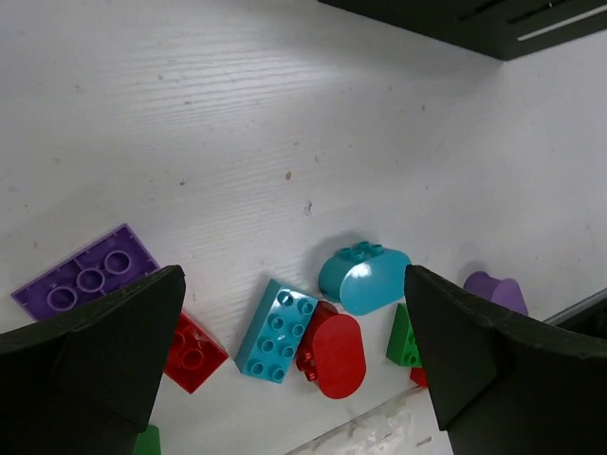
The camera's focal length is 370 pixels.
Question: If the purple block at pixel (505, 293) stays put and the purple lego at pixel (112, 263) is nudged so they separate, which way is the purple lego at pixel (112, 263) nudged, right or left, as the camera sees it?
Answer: left

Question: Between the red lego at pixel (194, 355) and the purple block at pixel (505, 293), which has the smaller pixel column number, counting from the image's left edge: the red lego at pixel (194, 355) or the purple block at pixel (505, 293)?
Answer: the red lego

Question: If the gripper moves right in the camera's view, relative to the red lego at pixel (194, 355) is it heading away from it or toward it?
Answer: away from it

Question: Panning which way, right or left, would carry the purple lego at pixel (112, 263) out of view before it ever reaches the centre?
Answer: right

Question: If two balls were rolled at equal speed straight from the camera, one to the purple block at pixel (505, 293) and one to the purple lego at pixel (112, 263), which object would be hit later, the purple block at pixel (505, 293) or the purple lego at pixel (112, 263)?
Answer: the purple block

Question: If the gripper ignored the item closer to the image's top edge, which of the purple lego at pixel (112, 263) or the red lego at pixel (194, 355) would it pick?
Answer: the red lego

